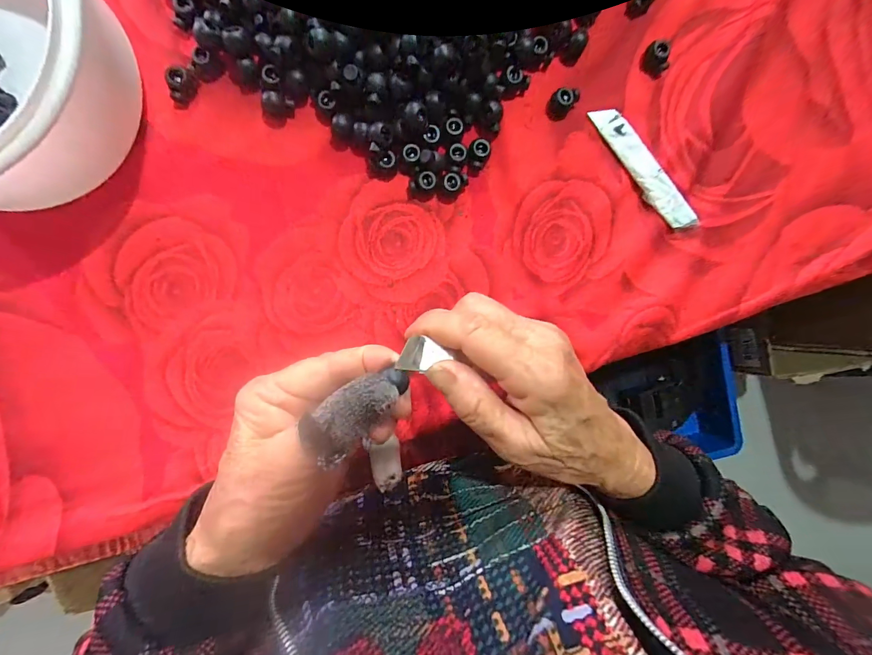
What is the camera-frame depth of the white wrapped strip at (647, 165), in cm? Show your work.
Edges: (599, 110), (686, 228)
True span across the line of sight ~ 10.2 cm
Span in the image = sqrt((686 - 599)**2 + (228 - 110)**2) = 147 px
Focal length ~ 380 px
Depth = focal length * true span / span in the image = 380 * 10.2 / 147 = 26.4 cm
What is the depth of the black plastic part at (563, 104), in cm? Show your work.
Edges: (574, 88), (551, 120)
True span across the line of sight ~ 2.7 cm
Span in the image = sqrt((574 - 551)**2 + (120 - 88)**2) = 39 px
Depth = focal length * true span / span in the image = 380 * 2.7 / 39 = 26.3 cm
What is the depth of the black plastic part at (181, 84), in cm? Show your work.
Edges: (182, 66), (182, 108)
True span across the line of sight ~ 2.6 cm
Span in the image = 108 - 66 = 42 px
Depth = focal length * true span / span in the image = 380 * 2.6 / 42 = 23.5 cm
